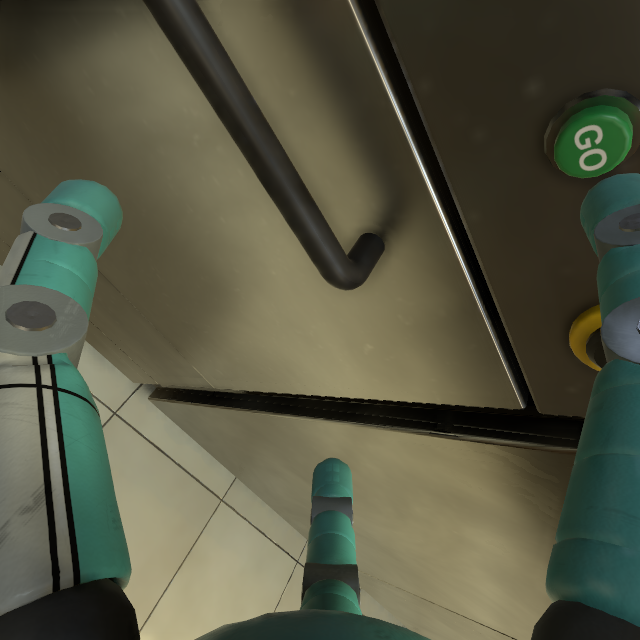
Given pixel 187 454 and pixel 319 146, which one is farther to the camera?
pixel 187 454

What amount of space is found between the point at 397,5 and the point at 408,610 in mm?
1167

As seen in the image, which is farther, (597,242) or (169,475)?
(169,475)

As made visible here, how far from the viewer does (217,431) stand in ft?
1.974

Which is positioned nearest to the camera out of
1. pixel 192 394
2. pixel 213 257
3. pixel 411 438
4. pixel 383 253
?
pixel 383 253

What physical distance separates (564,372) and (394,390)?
0.405 ft

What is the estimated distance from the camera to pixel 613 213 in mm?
92

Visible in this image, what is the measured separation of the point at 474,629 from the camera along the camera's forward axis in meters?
0.751

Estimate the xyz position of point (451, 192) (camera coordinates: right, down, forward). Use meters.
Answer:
(0.059, -0.058, 0.176)

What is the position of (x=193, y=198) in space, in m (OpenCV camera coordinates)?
(-0.084, -0.081, 0.259)

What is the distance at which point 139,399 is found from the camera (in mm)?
787

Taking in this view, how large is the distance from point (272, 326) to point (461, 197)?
0.637 ft

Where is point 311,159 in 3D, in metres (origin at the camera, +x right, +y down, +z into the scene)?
(-0.004, -0.081, 0.196)

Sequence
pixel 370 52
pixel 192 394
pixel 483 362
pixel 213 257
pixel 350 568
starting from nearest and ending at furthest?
pixel 350 568
pixel 370 52
pixel 483 362
pixel 213 257
pixel 192 394

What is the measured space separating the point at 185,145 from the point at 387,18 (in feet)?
0.446

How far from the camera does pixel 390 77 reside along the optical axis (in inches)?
6.16

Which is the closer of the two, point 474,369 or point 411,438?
point 474,369

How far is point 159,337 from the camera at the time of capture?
0.472 m

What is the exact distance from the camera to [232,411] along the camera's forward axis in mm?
500

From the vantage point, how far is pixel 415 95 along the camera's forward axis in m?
0.154

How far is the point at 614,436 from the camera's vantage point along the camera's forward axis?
0.055 meters

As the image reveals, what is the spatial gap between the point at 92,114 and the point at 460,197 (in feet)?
0.761

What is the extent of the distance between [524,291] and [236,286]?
205 millimetres
